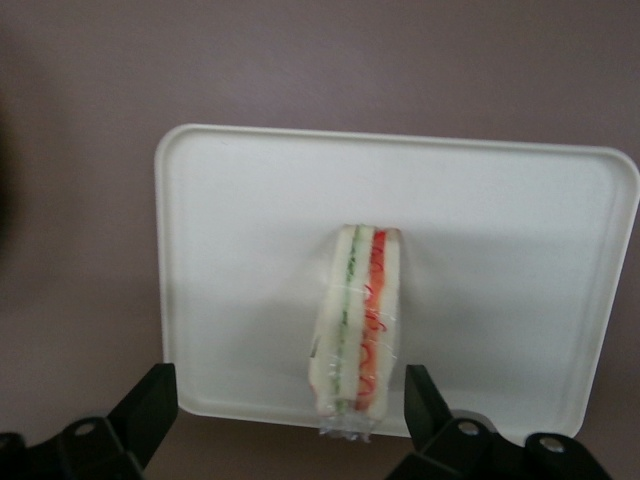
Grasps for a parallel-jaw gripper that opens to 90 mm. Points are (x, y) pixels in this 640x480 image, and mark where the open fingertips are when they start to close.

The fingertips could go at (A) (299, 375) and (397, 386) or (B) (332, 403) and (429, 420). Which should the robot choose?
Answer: A

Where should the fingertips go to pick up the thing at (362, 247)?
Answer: [[301, 323], [411, 343]]

